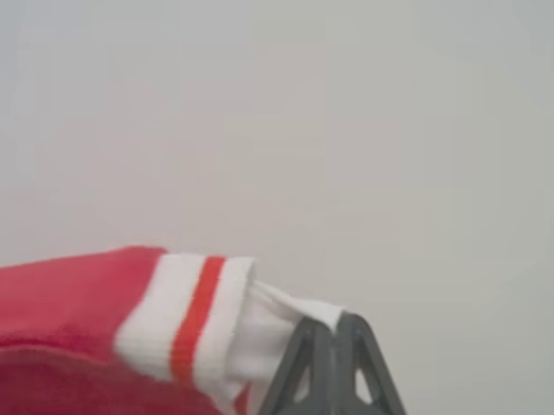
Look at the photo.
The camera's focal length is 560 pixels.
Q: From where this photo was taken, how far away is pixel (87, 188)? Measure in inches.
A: 16.1 inches
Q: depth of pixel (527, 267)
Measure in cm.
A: 31.4 centimetres
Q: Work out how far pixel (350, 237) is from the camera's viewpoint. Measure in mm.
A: 354 millimetres
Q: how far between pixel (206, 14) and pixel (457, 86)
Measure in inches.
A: 6.5 inches
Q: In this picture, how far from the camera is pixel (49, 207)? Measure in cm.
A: 41.7 centimetres
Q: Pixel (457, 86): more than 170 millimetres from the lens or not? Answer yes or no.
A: Yes
